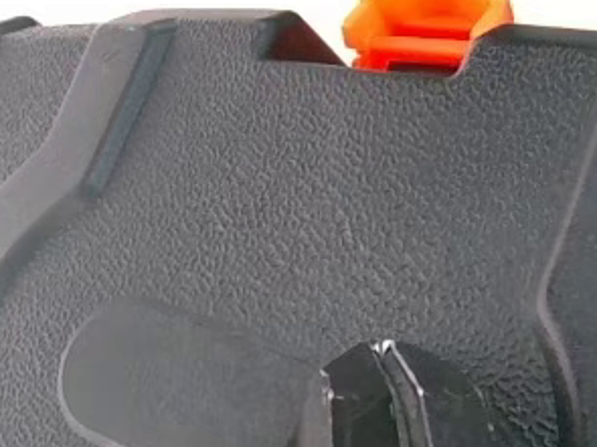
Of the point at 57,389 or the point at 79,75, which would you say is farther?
the point at 79,75

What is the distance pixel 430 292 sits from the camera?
0.11 metres

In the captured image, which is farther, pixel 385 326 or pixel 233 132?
pixel 233 132

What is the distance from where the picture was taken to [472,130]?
0.12 m

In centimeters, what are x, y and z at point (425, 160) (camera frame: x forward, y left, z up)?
(12.3, -1.9, 0.9)

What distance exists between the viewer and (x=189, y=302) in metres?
0.14

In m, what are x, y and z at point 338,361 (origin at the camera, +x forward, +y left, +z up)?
(0.091, -0.005, -0.016)

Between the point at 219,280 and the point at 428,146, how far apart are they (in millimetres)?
40

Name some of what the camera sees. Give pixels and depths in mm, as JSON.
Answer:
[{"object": "textured lid", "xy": [181, 247], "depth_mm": 143}]

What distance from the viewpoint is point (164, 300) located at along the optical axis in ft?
0.46

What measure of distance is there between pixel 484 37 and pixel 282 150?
0.123 ft

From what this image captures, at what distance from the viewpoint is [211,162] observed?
0.15 metres

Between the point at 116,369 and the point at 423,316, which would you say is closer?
the point at 423,316

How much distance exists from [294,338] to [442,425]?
0.156 feet

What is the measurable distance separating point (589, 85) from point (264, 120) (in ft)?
0.18

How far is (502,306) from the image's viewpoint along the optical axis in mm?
107

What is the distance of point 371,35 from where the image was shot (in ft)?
0.48

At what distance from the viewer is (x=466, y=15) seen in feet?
0.46
